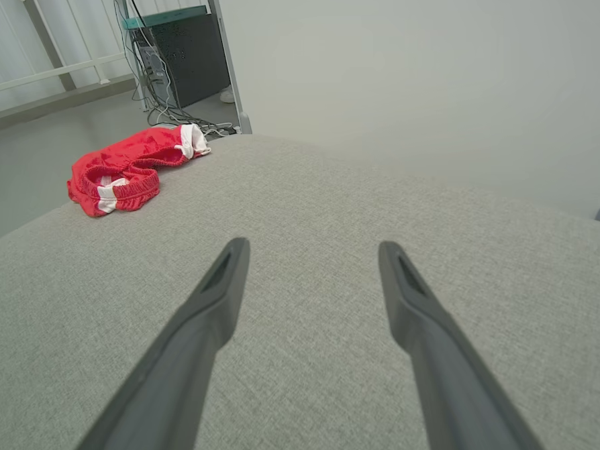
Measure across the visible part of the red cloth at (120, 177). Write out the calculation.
True span ≈ 20.0 cm
Endpoints: (70, 198), (206, 142)
Span in the image = √((206 - 70)² + (198 - 142)²) = 147 px
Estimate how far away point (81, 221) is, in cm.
37.9
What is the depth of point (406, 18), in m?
0.572
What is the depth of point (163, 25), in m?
1.769
